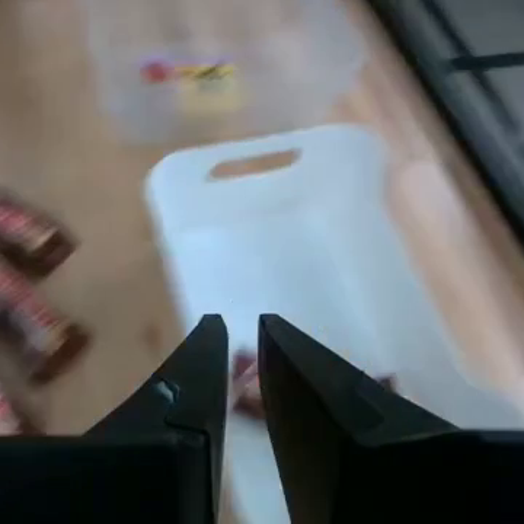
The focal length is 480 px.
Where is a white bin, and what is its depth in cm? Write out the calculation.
Position in the image: (172, 50)
Edges: (96, 71), (357, 71)
Apparent span = 357 − 96 = 261 px
True span ≈ 22.7 cm
Distance from the camera = focal length × true span / apparent span = 480 × 22.7 / 261 = 41.7 cm
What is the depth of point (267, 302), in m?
0.30
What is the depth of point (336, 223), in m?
0.32
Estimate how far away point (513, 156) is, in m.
0.38
